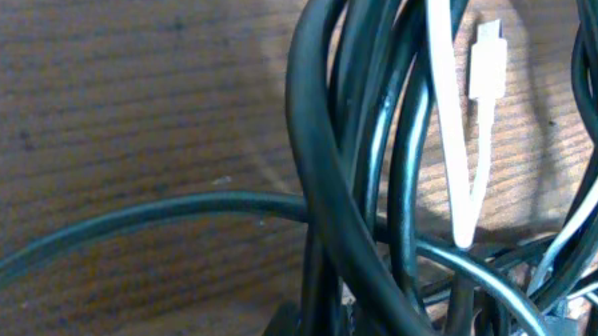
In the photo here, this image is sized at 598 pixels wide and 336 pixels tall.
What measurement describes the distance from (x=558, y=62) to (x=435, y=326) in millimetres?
101

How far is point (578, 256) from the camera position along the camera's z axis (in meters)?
0.12

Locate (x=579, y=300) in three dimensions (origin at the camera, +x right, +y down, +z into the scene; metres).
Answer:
(0.097, 0.046, 0.142)

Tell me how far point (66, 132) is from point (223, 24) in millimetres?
42

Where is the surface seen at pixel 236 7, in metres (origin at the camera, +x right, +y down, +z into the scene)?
(-0.015, -0.038, 0.105)

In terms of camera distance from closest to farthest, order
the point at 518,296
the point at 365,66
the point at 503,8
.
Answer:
1. the point at 365,66
2. the point at 518,296
3. the point at 503,8

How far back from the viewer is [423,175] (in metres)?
0.12

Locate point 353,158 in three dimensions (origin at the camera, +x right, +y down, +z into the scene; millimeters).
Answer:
(10, -2, 81)

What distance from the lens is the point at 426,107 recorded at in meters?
0.10

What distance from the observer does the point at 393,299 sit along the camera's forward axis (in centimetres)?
7.9

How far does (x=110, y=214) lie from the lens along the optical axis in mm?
92

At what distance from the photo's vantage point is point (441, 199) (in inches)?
4.84

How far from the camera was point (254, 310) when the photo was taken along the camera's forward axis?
0.10 meters

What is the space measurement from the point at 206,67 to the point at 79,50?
0.03 m

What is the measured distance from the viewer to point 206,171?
3.94 inches

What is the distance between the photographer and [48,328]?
87mm

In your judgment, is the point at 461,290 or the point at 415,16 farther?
the point at 461,290

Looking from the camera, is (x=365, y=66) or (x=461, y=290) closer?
(x=365, y=66)

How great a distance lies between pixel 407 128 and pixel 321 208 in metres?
0.03

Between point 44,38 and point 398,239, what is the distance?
3.36 inches

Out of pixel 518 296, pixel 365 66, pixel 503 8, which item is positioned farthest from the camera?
pixel 503 8

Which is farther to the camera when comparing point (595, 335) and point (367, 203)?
point (595, 335)

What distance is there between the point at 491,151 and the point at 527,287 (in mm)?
43
